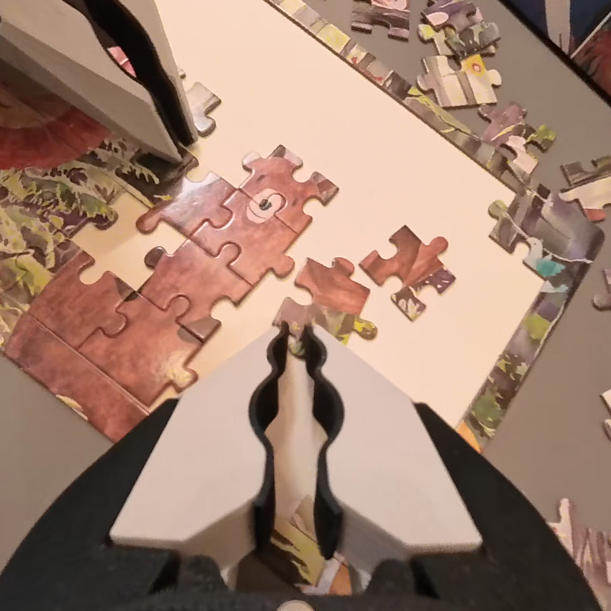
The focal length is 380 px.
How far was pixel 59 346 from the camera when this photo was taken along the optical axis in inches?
5.53

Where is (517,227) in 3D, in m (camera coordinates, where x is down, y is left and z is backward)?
(-0.035, -0.102, -0.195)

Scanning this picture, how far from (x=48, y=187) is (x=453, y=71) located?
20.8 cm

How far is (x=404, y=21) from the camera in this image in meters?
0.23

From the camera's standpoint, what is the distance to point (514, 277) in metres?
0.19

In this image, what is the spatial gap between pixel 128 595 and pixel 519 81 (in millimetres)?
280

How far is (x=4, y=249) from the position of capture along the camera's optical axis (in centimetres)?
15.0

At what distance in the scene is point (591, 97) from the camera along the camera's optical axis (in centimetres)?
23.6

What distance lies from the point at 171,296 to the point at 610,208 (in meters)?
0.22

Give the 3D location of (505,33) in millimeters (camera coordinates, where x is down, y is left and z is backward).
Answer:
(-147, -111, -242)

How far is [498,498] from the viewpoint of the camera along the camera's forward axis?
2.63 inches

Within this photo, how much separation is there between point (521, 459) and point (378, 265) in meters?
0.10

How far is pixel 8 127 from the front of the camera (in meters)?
0.17

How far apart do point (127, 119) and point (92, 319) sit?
7.4 cm

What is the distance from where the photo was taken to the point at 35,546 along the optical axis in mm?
56

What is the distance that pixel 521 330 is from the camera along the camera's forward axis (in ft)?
0.58

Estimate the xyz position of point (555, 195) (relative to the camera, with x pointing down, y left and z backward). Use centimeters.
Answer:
(-5.2, -12.6, -20.7)

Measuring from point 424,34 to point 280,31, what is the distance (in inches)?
3.07
